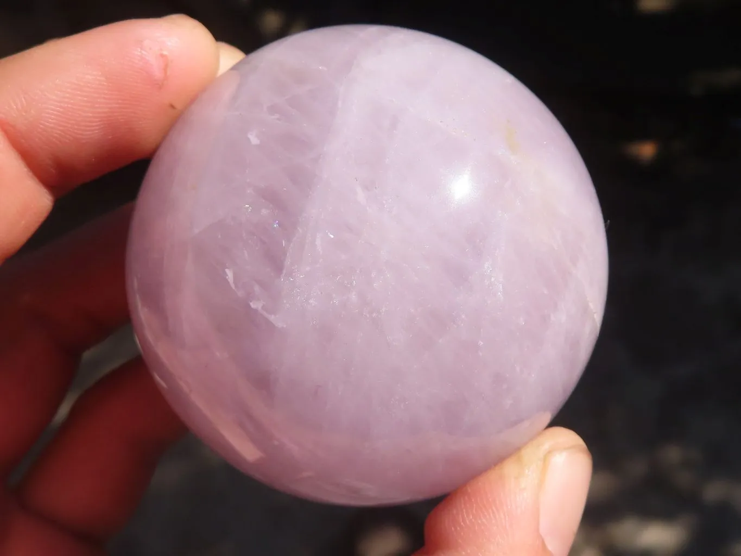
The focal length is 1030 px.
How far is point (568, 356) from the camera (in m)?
0.138
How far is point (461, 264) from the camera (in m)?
0.129
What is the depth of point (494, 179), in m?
0.132
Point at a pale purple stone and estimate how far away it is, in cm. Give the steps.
Location: (365, 267)
Endpoints: (158, 381), (572, 144)
Size in pixels = √((572 − 158)² + (381 − 144)²) = 477 px
Physical size ≈ 6.1 cm
Depth = focal length × physical size ÷ size in pixels = 1030 × 6.1 ÷ 477 = 13.2 cm
